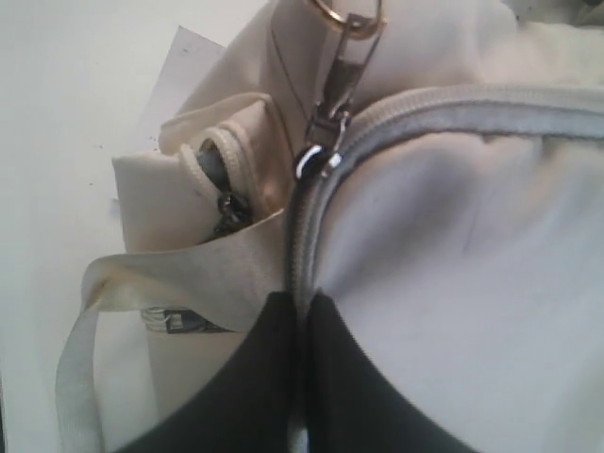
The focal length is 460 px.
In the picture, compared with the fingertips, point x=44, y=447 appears lower.
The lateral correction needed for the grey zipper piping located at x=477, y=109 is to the right.
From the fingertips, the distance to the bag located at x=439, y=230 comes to 0.05 m.
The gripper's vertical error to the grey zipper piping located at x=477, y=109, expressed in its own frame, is 0.05 m up.
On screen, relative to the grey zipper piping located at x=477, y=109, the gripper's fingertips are lower.
